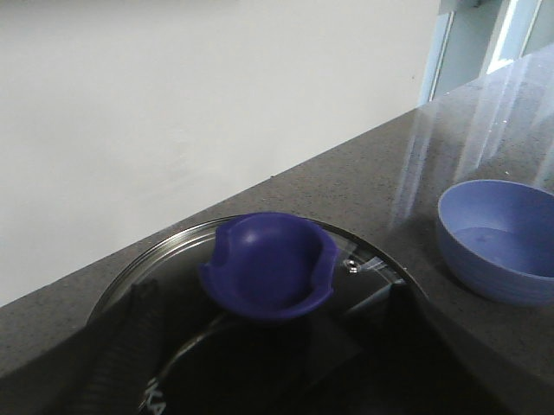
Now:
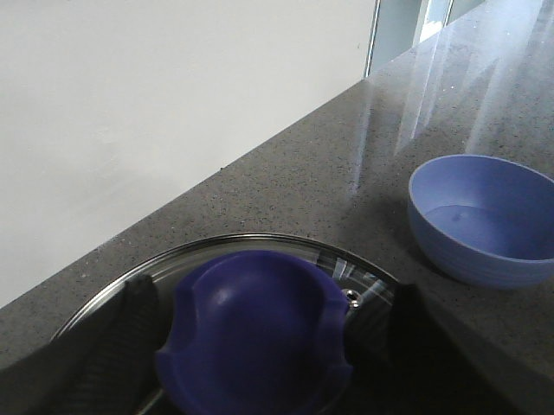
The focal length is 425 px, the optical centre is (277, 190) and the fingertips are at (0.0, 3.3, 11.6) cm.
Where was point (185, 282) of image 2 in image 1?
[224, 226]
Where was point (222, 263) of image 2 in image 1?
[252, 218]
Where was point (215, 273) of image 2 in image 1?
[246, 224]
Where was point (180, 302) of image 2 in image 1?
[219, 239]
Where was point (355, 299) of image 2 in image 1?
[355, 267]
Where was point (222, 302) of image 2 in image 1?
[250, 243]
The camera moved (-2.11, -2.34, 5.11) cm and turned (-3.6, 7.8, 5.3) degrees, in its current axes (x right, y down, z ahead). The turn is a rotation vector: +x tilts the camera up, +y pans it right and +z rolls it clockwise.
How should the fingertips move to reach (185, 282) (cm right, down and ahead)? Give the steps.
Same point in image 1: (224, 226)
Lens distortion: small
Corrected for the turn = (224, 226) rotated by (3.6, -7.8, -5.3) degrees = (167, 207)
Shift in y = 207 − 282 = -75 px
Pixels from centre = 207 − 190 = 17 px
Depth = (focal length × move down − pixels from centre × move ahead) / shift = (425 × (-2.34) − 17 × 5.11) / (-75) = (-994.5 − 86.87) / (-75) = -1081.37 / (-75) = 14.4 cm
Right of the camera = (x − centre x) × depth / focal length = (185 − 277) × 14.4 / 425 = -3.1 cm
Down from the camera = (y − centre y) × depth / focal length = (282 − 190) × 14.4 / 425 = 3.1 cm
From the fingertips = (right, down, depth) − fingertips = (-3.1, 3.1, 14.4) − (0.0, 3.3, 11.6) = (-3.1, -0.2, 2.8) cm
Between the fingers? no
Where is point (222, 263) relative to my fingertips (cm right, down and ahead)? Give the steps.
Same point in image 1: (252, 218)
Lens distortion: small
Corrected for the turn = (252, 218) rotated by (3.6, -7.8, -5.3) degrees = (195, 196)
Shift in y = 196 − 263 = -67 px
Pixels from centre = 196 − 190 = 6 px
Depth = (focal length × move down − pixels from centre × move ahead) / shift = (425 × (-2.34) − 6 × 5.11) / (-67) = (-994.5 − 30.66) / (-67) = -1025.16 / (-67) = 15.3 cm
Right of the camera = (x − centre x) × depth / focal length = (222 − 277) × 15.3 / 425 = -2.0 cm
Down from the camera = (y − centre y) × depth / focal length = (263 − 190) × 15.3 / 425 = 2.6 cm
From the fingertips = (right, down, depth) − fingertips = (-2.0, 2.6, 15.3) − (0.0, 3.3, 11.6) = (-2.0, -0.7, 3.7) cm
Between the fingers? no
